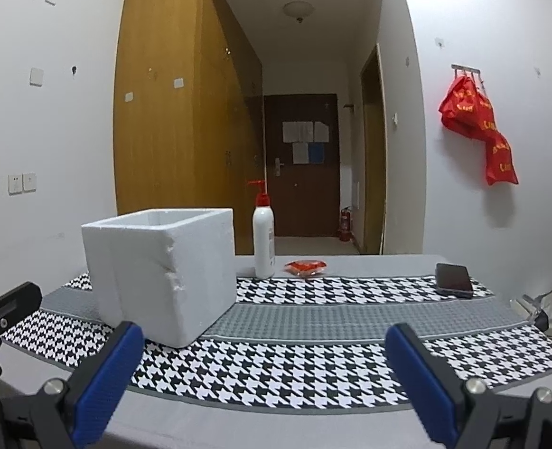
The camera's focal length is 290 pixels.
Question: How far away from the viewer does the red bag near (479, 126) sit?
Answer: roughly 1167 millimetres

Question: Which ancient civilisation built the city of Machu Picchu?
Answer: Machu Picchu was built by the Inca civilisation in the fifteenth century.

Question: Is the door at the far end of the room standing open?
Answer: No, the door at the far end of the room is closed.

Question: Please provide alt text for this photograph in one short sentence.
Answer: A robot gripper faces a table with a patterned cloth in a room with a tall wooden cupboard and a dark door.

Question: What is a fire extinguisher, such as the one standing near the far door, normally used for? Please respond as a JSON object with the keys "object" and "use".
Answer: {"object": "fire extinguisher", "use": "putting out small fires"}

